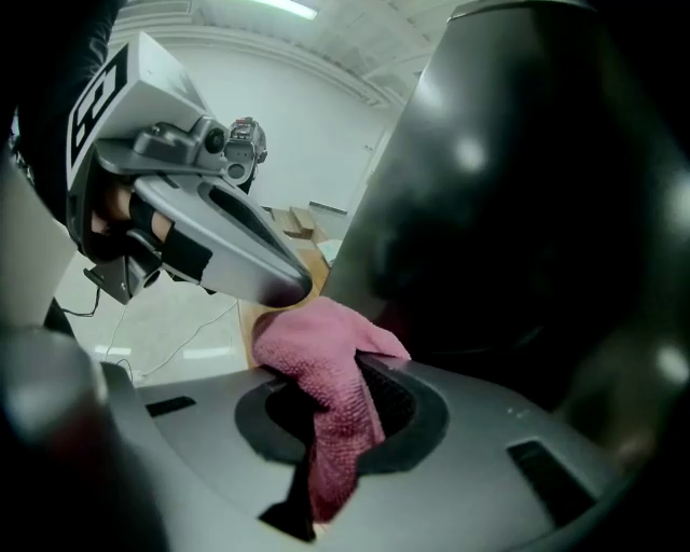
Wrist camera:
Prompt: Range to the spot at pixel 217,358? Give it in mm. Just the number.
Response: 772

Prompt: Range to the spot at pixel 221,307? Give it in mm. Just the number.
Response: 1012

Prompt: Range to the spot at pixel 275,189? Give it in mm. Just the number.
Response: 2718

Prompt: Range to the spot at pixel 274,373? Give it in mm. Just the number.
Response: 72

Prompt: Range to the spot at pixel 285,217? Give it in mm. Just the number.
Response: 2821

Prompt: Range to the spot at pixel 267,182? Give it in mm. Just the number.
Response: 2575

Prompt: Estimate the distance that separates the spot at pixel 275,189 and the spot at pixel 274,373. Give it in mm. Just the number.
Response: 3332

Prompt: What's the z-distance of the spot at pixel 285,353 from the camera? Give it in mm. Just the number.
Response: 74

